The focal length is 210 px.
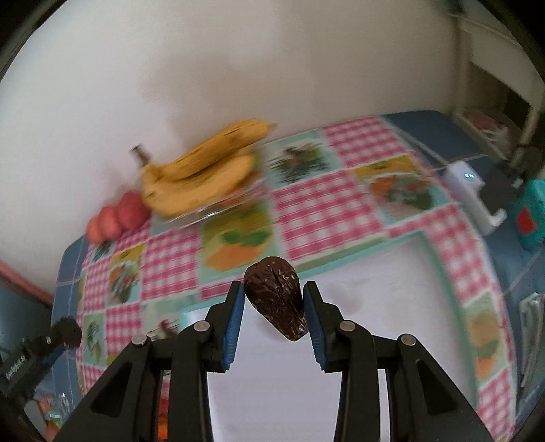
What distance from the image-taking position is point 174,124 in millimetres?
319

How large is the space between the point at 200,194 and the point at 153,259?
15.3 cm

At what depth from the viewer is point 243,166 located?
0.896 ft

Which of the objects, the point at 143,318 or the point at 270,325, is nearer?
the point at 270,325

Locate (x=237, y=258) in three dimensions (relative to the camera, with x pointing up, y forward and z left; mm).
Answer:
(-33, 267, 44)

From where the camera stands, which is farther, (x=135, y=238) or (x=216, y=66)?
(x=135, y=238)

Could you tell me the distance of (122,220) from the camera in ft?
1.14

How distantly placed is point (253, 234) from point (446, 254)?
0.25m

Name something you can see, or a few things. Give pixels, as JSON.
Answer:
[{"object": "table", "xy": [486, 339]}]

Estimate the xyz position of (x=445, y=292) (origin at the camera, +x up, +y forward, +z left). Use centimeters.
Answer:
(-6.3, 15.9, -18.4)

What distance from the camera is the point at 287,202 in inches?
11.64

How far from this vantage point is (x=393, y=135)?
0.999 ft

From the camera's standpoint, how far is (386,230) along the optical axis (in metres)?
0.22

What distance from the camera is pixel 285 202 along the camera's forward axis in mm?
296

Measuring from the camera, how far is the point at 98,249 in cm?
40.6

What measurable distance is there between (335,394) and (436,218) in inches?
9.43

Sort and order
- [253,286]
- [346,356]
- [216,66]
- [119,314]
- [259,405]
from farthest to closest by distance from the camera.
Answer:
[119,314], [216,66], [259,405], [253,286], [346,356]

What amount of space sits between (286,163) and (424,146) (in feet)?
0.84
